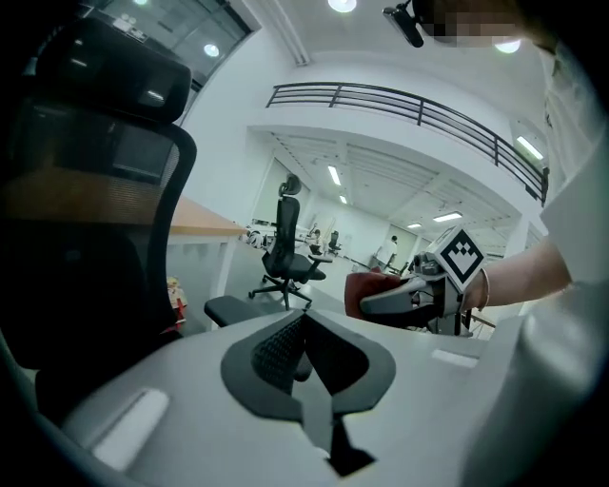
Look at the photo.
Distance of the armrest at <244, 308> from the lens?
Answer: ~11.0 inches
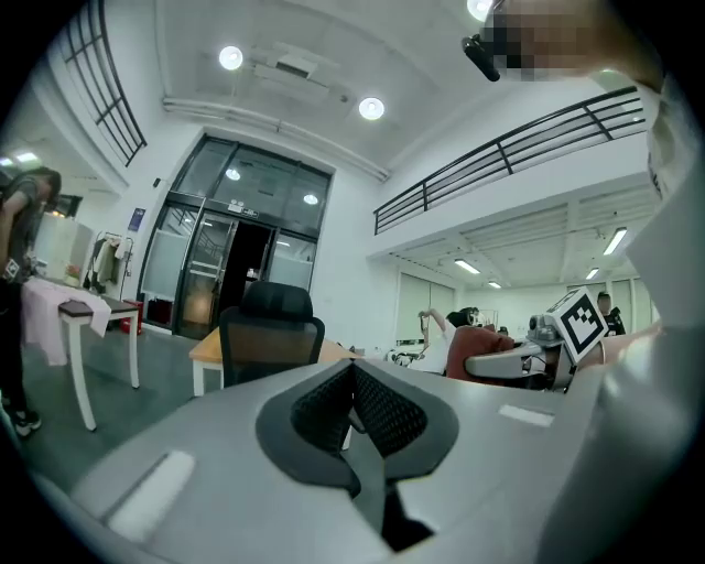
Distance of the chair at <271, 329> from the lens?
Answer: ~28.8 inches
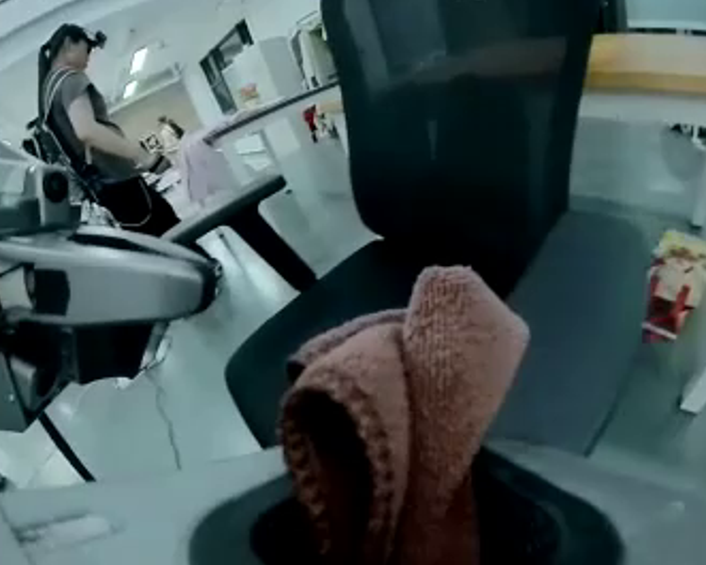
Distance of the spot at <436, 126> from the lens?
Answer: ~18.4 inches
